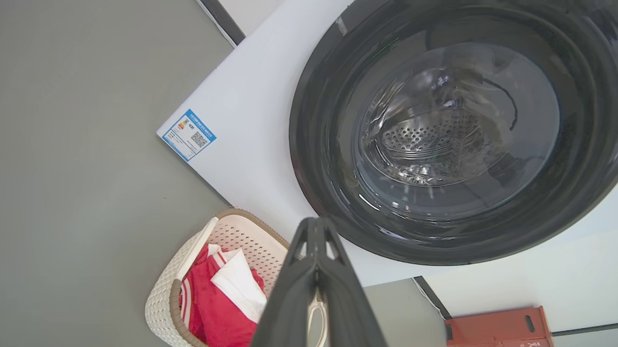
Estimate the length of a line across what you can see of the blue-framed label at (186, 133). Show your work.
Physical size ≈ 6.7 cm
Edge pixels: (176, 123), (201, 149)
Apparent size = √((201 − 176)² + (149 − 123)²) = 36 px
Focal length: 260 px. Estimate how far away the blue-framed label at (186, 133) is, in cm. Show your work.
Distance = focal length × physical size ÷ apparent size = 260 × 6.7 ÷ 36 = 48.4 cm
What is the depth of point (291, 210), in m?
0.58
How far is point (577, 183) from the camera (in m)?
0.37
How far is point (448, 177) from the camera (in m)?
0.48
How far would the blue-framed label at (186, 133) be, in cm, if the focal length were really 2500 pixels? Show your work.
Distance = focal length × physical size ÷ apparent size = 2500 × 6.7 ÷ 36 = 465.3 cm
